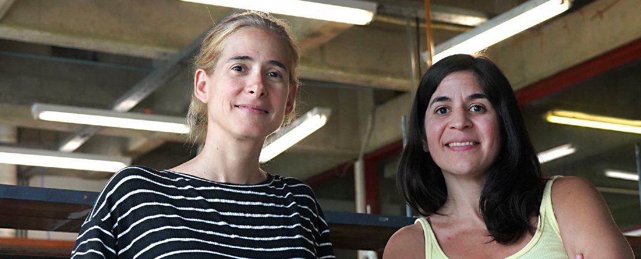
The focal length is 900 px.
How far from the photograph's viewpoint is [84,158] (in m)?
8.38

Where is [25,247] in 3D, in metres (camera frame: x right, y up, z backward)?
(-0.93, -0.37, -2.84)

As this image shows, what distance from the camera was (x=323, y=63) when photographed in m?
7.71

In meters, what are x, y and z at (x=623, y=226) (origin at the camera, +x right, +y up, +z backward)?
(2.31, -0.74, -6.88)

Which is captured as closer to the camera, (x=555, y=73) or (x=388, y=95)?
(x=555, y=73)

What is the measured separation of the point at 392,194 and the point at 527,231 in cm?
763

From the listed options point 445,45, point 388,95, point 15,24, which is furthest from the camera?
point 388,95

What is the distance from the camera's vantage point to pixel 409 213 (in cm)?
448

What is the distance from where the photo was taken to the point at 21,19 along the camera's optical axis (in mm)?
6254

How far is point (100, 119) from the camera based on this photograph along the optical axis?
681cm

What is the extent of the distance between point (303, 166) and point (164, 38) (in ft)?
13.7

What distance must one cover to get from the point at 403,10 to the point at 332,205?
13.3 ft

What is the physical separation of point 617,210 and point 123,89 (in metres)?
5.10

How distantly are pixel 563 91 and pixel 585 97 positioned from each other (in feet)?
0.70

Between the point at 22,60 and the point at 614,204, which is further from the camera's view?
the point at 22,60

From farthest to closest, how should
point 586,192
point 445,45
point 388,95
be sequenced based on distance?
point 388,95 > point 445,45 > point 586,192

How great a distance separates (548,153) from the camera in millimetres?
7574

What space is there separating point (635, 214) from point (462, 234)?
199 inches

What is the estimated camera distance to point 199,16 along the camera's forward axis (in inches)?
272

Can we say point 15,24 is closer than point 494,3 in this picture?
Yes

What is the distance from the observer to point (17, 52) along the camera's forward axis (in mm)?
8836

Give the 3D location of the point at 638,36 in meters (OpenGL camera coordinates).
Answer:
(2.23, 0.66, -6.33)

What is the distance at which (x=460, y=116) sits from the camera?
216cm
